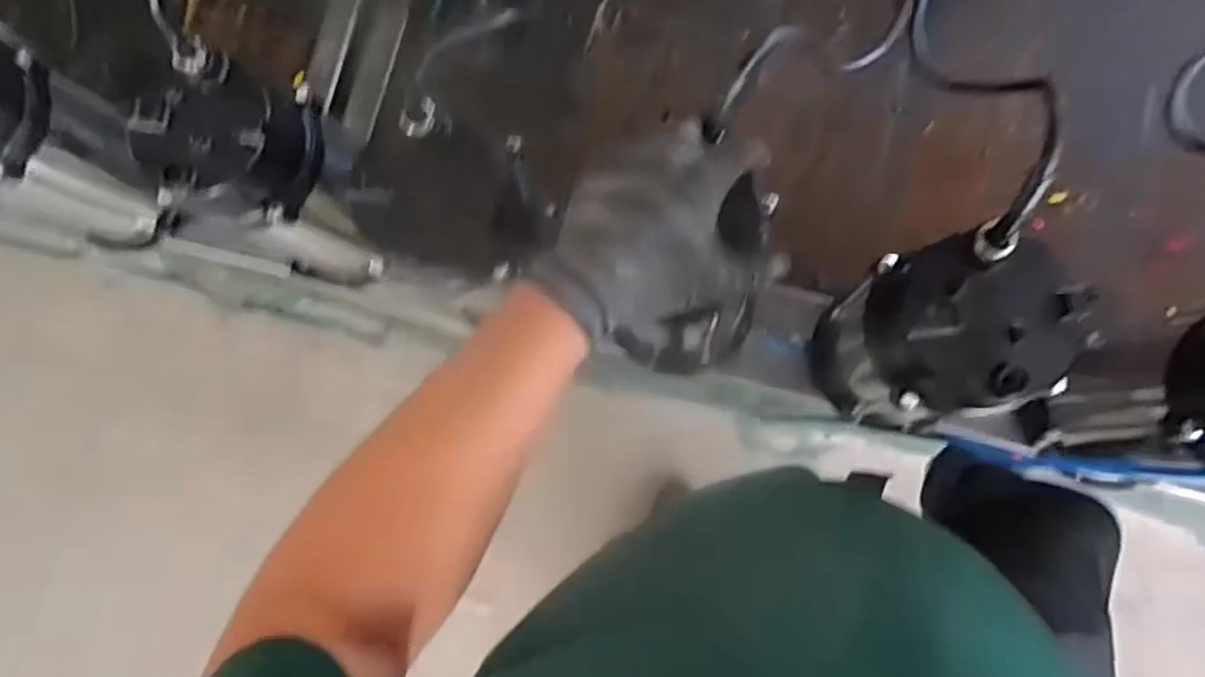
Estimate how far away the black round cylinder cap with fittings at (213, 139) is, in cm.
51.7
